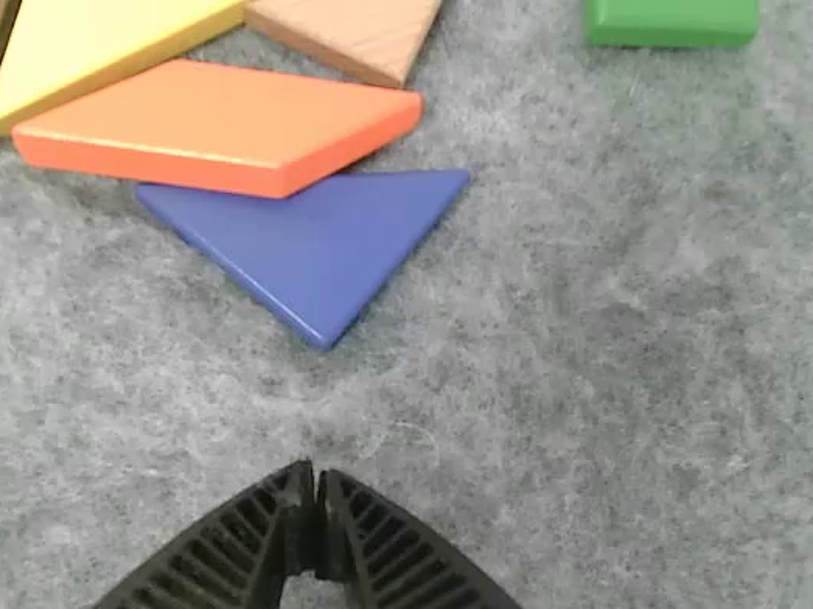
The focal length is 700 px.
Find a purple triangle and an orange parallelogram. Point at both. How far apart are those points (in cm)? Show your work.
Purple triangle: at (316, 241), depth ≈ 13.4 cm
Orange parallelogram: at (216, 128), depth ≈ 13.2 cm
Offset across the image ≈ 2.8 cm
Depth offset = 13.4 - 13.2 = 0.2 cm
Total distance = √(offset across the image² + depth offset²) = √(2.8² + 0.2²) = 2.8 cm
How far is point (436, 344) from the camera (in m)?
0.141
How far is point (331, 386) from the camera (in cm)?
13.8
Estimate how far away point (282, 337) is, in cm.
13.9
